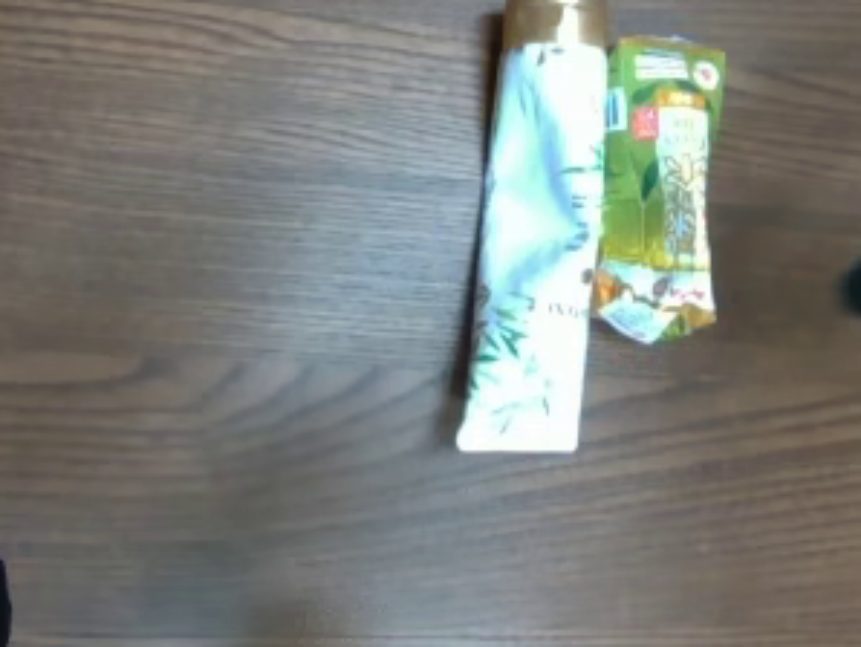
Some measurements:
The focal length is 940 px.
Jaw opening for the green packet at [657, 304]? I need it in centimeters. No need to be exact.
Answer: Looks like 4 centimeters.
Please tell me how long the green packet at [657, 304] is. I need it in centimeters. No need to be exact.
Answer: Roughly 14 centimeters at its longest.
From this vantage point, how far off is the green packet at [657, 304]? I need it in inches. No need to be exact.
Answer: About 16 inches from the camera.
